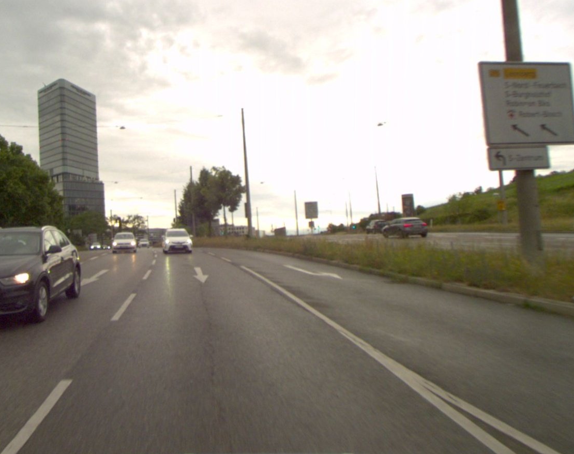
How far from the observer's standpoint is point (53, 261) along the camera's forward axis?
7860 mm

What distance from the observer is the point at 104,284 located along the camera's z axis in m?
12.4

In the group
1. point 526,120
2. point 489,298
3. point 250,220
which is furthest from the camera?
point 250,220

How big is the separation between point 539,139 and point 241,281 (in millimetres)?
7721

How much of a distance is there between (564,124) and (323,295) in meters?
6.28

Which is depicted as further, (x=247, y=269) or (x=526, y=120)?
(x=247, y=269)

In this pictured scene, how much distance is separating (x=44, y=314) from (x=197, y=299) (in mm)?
3667

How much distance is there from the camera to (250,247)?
111 ft

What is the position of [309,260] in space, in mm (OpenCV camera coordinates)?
(689, 1428, 20707)

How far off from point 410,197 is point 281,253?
41098 mm

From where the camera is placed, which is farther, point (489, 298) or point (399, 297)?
point (399, 297)

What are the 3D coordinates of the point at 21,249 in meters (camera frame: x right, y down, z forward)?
(-5.69, 0.49, 9.10)

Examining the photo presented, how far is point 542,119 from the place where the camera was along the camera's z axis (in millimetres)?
11310

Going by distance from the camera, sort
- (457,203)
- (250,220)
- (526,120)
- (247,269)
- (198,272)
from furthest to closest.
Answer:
(457,203)
(250,220)
(247,269)
(198,272)
(526,120)

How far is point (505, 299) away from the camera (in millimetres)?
9535

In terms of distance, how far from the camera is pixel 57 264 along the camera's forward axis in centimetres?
809

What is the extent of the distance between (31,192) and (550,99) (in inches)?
1480

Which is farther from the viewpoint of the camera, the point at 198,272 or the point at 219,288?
the point at 198,272

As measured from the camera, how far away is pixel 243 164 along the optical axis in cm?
4141

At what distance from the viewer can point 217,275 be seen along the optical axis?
15455mm

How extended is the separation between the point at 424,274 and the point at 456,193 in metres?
59.4

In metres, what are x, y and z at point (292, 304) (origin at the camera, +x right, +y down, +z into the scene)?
(0.00, 1.54, 9.67)

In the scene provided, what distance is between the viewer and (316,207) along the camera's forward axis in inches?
3170
